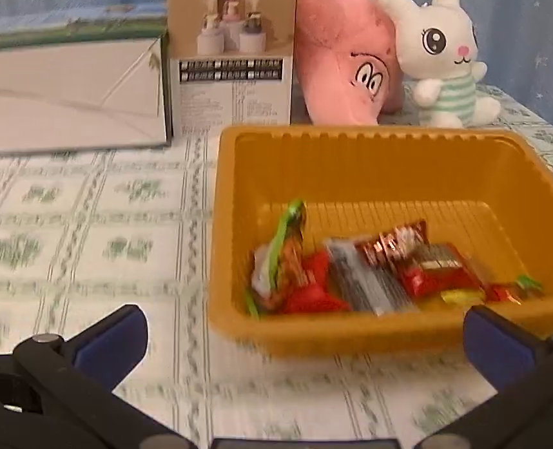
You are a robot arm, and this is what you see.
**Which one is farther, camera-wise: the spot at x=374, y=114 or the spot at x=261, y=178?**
the spot at x=374, y=114

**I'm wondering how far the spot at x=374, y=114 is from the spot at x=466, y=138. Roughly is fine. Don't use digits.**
one hundred twenty millimetres

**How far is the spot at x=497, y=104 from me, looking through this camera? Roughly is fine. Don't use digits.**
five hundred twenty-four millimetres

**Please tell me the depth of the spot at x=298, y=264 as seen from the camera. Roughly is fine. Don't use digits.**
three hundred millimetres

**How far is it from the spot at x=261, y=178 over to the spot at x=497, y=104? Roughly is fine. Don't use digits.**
three hundred twenty-two millimetres

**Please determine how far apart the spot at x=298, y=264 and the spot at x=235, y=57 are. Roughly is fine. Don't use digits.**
two hundred seventy-four millimetres

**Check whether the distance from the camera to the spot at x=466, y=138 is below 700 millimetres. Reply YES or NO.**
YES

